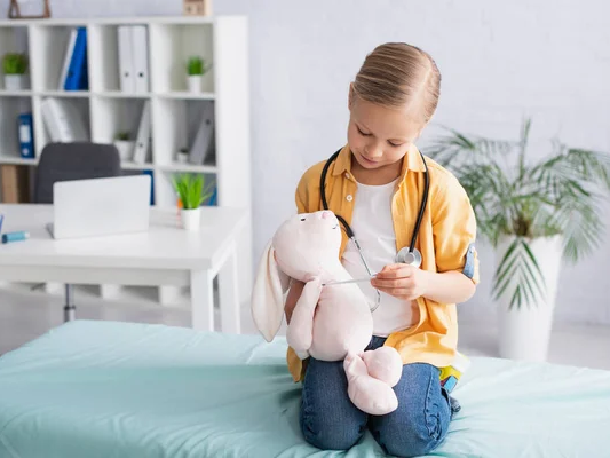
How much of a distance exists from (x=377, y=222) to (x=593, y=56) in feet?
6.76

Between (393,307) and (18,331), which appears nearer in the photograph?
(393,307)

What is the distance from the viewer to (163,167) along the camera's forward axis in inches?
149

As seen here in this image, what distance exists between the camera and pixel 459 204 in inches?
66.4

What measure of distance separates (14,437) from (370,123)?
933 millimetres

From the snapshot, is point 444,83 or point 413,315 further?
point 444,83

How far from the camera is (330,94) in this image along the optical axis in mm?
3694

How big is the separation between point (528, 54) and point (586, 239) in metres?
0.80

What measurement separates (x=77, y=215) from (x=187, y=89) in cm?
164

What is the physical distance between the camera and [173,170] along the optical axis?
3.80 metres

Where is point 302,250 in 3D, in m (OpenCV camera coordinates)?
(0.00, 0.04, 1.60)

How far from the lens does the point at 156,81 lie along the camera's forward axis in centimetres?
372

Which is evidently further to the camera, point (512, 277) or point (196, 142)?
point (196, 142)

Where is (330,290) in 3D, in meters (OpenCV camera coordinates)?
(0.05, 0.12, 1.61)

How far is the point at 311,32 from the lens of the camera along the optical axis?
3.68 m

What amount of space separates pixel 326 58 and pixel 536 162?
101 cm

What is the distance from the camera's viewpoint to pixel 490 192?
3552mm

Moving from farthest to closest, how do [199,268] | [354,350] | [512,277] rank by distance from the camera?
[512,277], [199,268], [354,350]

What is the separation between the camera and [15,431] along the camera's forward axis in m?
1.65

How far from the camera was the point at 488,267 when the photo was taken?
11.8 feet

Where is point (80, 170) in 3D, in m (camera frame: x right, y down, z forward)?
(-0.82, -0.21, 3.02)

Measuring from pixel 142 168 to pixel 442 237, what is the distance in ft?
8.03

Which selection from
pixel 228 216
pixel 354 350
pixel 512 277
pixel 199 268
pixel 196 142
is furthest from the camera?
pixel 196 142
